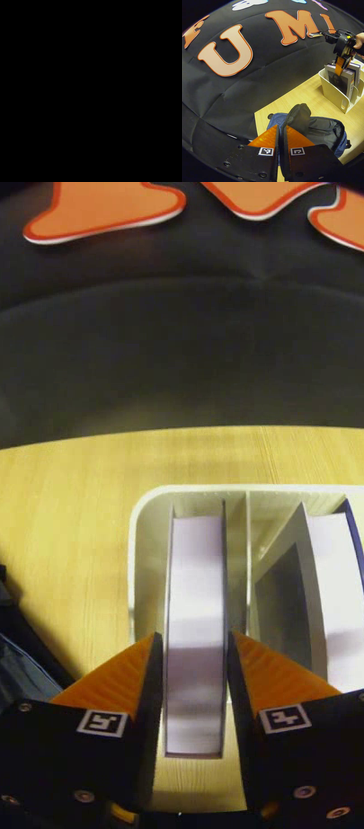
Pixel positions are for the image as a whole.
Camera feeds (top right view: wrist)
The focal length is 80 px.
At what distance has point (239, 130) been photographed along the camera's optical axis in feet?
1.899

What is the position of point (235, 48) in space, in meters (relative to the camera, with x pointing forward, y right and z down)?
(0.369, -0.218, -0.276)

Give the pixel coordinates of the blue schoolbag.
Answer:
[319, 131]

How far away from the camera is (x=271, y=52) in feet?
1.470

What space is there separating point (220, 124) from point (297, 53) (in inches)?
32.49

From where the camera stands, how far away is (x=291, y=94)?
0.667 metres

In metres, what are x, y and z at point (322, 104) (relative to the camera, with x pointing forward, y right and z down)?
(0.453, 0.323, 0.098)

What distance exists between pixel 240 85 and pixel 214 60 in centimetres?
27.5

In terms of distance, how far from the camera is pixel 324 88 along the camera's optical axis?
1.445 ft

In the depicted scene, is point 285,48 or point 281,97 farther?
point 281,97

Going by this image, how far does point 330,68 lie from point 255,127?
0.789 meters

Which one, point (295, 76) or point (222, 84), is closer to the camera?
point (222, 84)

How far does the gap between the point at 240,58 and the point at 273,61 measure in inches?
8.15

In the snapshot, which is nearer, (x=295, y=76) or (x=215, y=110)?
(x=215, y=110)

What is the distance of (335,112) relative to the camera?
1.175ft

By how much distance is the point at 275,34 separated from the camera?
0.376m

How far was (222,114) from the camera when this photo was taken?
1.645 ft

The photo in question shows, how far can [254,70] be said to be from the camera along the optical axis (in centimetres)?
49.5
